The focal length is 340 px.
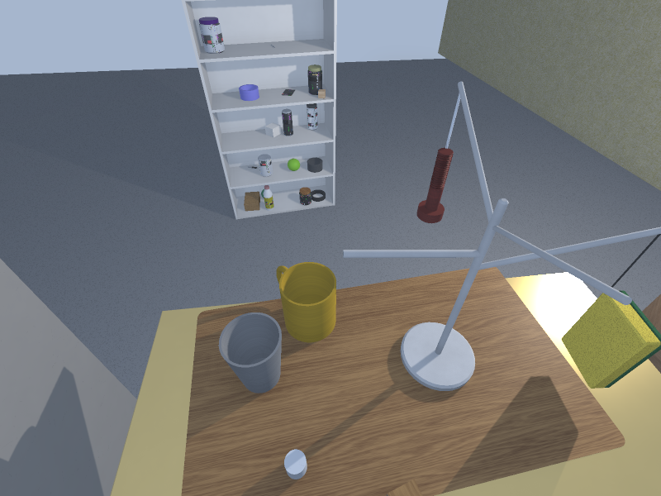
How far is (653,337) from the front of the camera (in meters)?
0.367

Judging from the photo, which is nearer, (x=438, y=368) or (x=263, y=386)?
(x=263, y=386)

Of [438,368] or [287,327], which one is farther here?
[287,327]

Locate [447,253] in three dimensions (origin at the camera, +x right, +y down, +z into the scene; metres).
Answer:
(0.121, 0.006, 0.351)

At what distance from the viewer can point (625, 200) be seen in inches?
87.38

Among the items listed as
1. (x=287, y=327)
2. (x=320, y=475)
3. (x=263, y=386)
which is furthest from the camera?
(x=287, y=327)

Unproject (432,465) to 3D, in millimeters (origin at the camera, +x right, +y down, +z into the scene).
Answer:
(122, 261, 407)

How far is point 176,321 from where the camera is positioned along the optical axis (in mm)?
554

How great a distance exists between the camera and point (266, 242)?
76.05 inches

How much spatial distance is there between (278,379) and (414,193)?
1982mm

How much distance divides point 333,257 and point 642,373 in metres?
1.430

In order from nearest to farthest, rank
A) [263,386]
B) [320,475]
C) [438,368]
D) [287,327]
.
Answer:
[320,475] < [263,386] < [438,368] < [287,327]

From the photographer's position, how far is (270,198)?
2064mm

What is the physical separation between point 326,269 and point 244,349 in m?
0.162

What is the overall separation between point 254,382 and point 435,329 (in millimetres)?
279

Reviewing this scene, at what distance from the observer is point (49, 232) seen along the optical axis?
1.992m

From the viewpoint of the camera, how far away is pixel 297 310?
1.545ft

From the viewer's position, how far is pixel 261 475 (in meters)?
0.400

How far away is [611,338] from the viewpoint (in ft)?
1.325

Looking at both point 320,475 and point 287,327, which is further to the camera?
point 287,327

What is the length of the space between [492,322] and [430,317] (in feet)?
0.328

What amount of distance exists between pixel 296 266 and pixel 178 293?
136.4cm

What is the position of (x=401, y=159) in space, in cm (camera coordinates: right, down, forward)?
(53.9, -67.8, 259.9)
